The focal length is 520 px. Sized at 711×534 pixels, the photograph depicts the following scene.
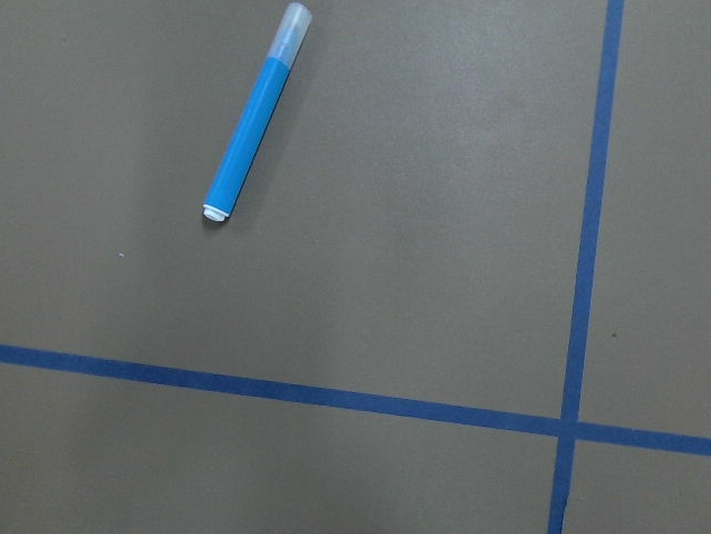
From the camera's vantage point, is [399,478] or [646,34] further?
[646,34]

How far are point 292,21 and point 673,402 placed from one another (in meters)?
0.312

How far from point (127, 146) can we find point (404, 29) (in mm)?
178

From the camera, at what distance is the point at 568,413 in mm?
296

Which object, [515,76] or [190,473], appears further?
[515,76]

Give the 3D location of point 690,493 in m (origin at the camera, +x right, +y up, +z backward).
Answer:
(0.192, -0.130, -0.294)

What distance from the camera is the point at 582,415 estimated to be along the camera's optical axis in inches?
11.65

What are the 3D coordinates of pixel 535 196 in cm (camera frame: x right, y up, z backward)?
(10.6, 4.2, -30.4)

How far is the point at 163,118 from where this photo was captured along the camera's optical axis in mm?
301

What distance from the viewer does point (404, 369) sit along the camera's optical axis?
0.969 feet

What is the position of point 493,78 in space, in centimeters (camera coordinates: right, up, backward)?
(8.3, 11.3, -30.8)

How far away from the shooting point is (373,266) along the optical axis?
29.9cm

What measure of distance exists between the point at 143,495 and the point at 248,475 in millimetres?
59

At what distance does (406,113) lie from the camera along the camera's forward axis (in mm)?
306

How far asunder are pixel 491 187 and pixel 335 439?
0.172 metres

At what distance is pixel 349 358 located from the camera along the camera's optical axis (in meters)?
0.295

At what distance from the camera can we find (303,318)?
296mm

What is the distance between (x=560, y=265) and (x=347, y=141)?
0.475ft

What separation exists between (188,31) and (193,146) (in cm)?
7.0

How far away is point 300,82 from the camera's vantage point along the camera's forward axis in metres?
0.306
